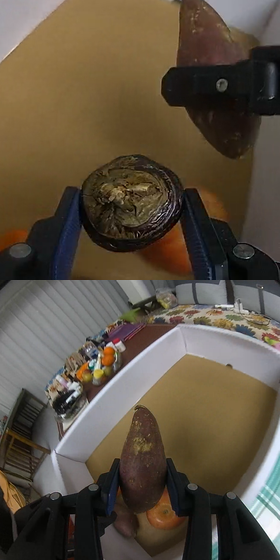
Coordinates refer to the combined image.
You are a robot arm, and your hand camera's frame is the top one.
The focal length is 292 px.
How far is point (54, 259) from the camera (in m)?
0.074
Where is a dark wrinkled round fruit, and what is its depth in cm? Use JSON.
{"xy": [132, 209], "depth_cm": 9.9}
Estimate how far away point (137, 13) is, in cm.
39.5
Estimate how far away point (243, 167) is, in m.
0.281
